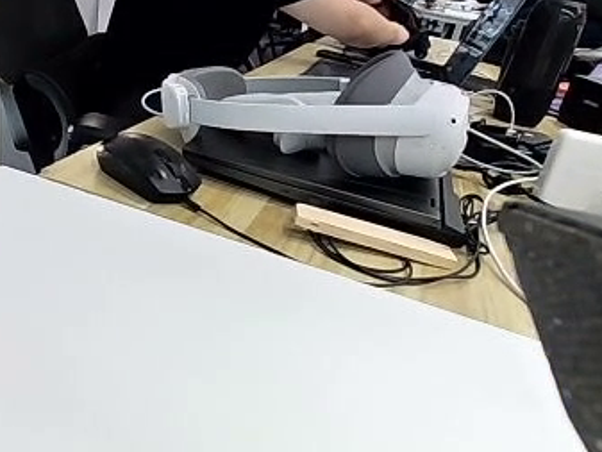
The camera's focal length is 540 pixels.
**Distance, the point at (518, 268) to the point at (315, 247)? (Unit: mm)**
about 361 millimetres

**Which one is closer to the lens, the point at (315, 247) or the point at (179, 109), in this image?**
the point at (315, 247)

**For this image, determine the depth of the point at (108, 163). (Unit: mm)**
about 495 millimetres

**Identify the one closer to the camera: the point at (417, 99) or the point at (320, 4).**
the point at (417, 99)

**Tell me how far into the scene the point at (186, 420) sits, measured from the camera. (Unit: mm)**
about 263 millimetres

